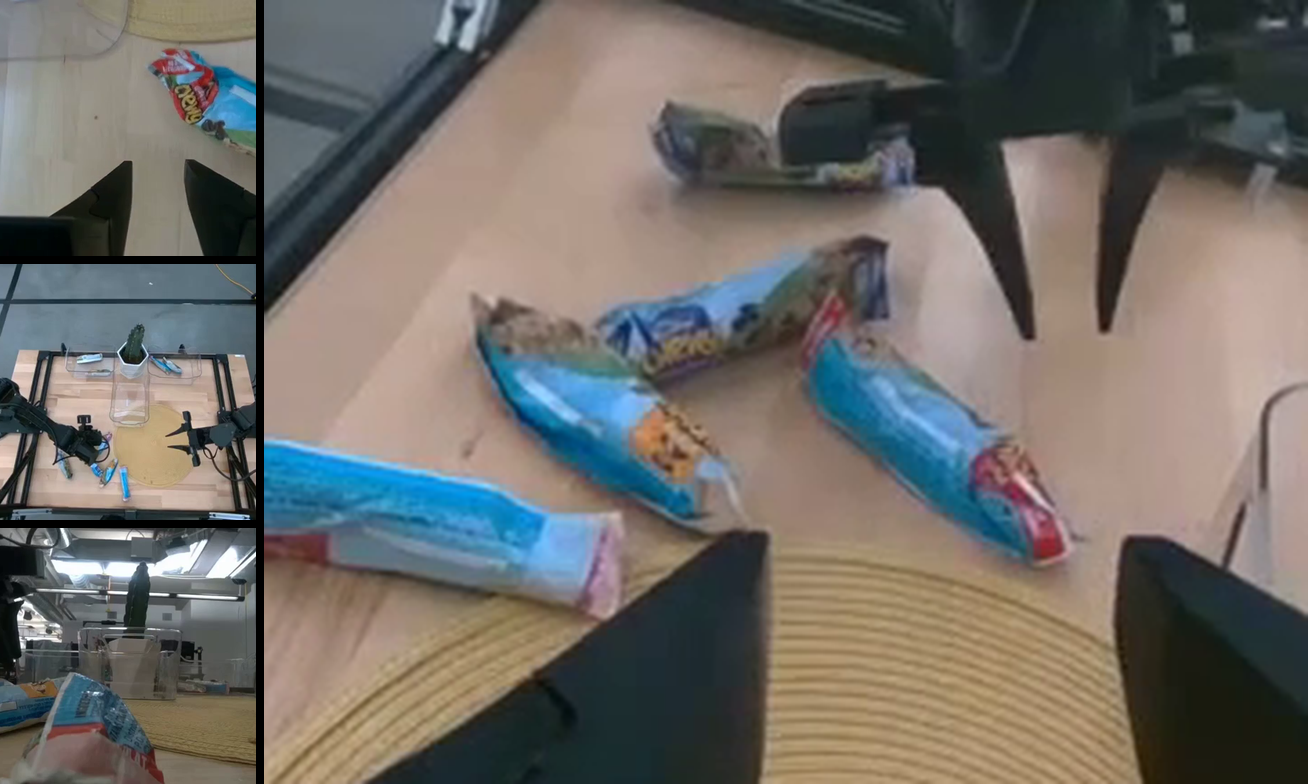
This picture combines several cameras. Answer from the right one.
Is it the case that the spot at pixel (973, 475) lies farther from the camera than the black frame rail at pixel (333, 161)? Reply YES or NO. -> NO
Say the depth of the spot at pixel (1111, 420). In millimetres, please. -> 476 millimetres
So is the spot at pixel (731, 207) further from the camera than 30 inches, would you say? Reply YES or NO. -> NO
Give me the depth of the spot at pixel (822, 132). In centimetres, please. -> 39.4 centimetres
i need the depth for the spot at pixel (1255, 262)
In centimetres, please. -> 58.5 centimetres
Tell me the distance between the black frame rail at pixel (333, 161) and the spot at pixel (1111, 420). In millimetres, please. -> 345 millimetres
